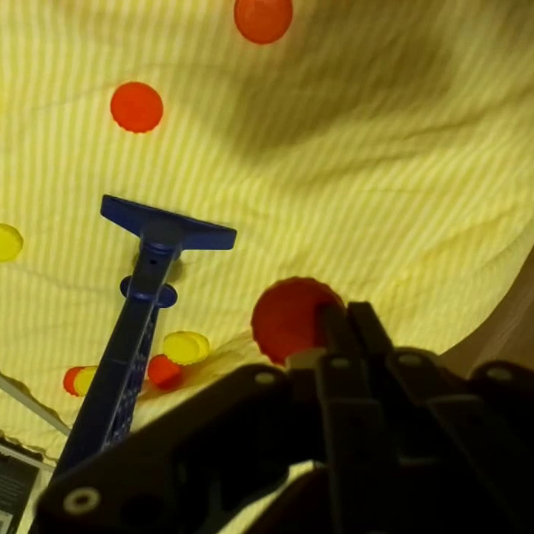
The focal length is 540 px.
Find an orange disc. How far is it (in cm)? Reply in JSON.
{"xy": [136, 99], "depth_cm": 33.4}
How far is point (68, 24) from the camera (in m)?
0.307
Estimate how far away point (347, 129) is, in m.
0.346
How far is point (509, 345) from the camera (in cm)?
162.8
